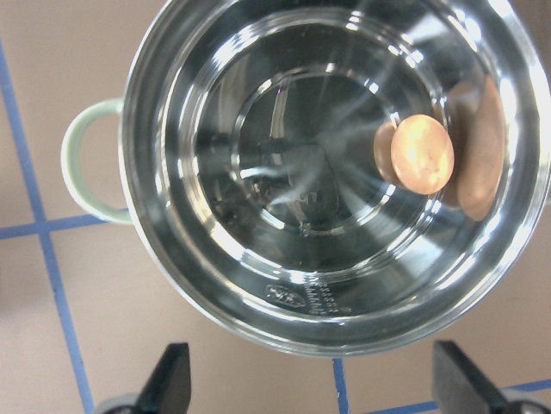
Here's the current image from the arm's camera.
**Find the distance between the spot at (7, 21) and the camera. Answer in a sentence.**
It's 0.309 metres away.

**Find the distance between the spot at (42, 334) and the camera. Answer in a sentence.**
It's 0.344 metres away.

**Find the distance between the spot at (45, 69) and the camera. Answer in a sentence.**
It's 0.315 metres away.

**Find the distance between the spot at (83, 254) and the camera. Answer in a sentence.**
It's 0.336 metres away.

**Find the distance between the spot at (187, 246) and the camera. Answer in a sentence.**
It's 0.242 metres away.

